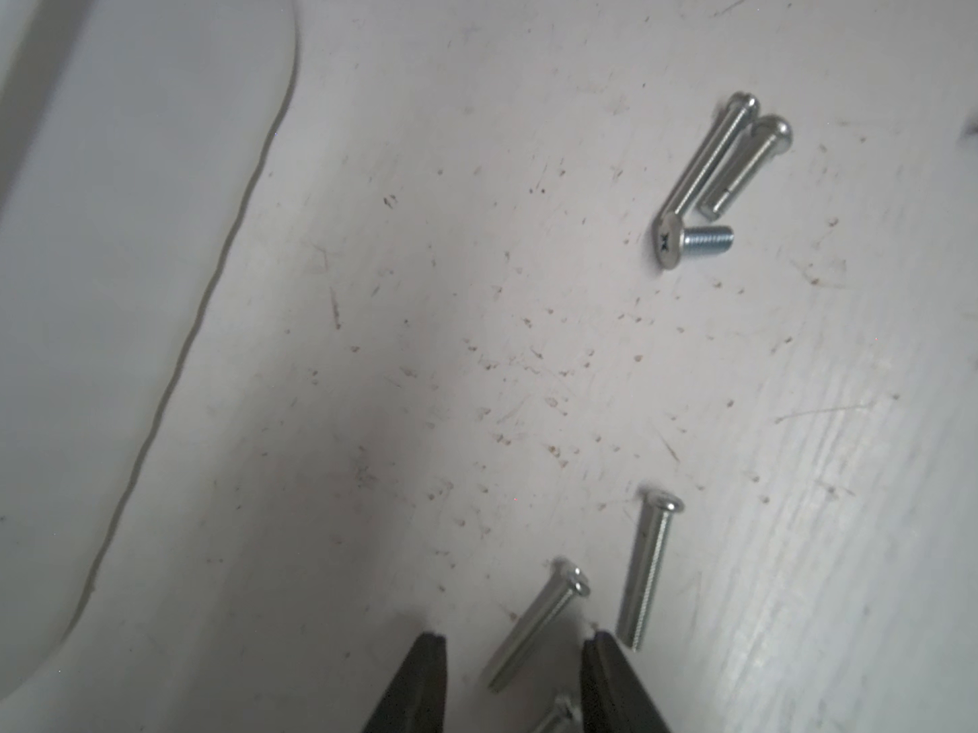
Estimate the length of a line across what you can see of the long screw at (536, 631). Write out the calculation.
Physical size ≈ 3.3 cm
Edge pixels: (499, 691), (577, 566)
Apparent size = √((577 - 499)² + (691 - 566)²) = 147 px
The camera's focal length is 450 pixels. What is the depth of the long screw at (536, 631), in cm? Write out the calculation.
Depth = focal length × physical size / apparent size = 450 × 3.3 / 147 = 10.1 cm
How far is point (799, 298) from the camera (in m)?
0.106
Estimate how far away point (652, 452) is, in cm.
10.8
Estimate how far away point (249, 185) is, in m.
0.136
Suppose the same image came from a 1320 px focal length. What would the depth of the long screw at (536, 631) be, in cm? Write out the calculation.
Depth = focal length × physical size / apparent size = 1320 × 3.3 / 147 = 29.6 cm
